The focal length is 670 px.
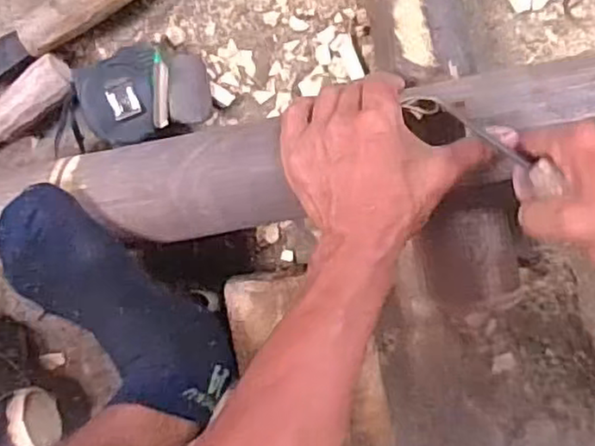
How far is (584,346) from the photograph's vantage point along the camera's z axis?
2.003 ft

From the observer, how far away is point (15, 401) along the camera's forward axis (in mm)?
612

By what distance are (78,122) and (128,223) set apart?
133 millimetres

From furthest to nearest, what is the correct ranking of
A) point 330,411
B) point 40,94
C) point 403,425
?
1. point 403,425
2. point 40,94
3. point 330,411

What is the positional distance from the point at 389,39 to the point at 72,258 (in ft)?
0.978

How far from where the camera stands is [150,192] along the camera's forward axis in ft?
1.632

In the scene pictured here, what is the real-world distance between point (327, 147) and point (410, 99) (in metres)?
0.088

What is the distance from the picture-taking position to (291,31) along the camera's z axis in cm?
57.4

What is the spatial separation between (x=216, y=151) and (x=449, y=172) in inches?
6.67

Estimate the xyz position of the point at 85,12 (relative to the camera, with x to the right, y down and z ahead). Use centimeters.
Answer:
(-17.7, -17.6, 53.6)

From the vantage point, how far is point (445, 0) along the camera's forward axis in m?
0.516

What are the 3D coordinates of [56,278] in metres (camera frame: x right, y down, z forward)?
(-0.177, 0.038, 0.501)

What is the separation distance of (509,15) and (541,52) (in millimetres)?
43

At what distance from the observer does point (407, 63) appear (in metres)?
0.526

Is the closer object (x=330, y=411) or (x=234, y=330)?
(x=330, y=411)

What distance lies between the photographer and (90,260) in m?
0.494

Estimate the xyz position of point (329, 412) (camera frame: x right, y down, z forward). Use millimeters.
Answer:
(17, 99, 382)

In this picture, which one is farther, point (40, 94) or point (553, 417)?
point (553, 417)

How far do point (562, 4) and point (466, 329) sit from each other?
0.298 meters

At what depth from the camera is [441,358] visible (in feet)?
2.037

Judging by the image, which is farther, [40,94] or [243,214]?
[40,94]

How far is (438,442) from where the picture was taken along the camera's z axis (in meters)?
0.624

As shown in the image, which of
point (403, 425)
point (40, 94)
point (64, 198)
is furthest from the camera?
point (403, 425)
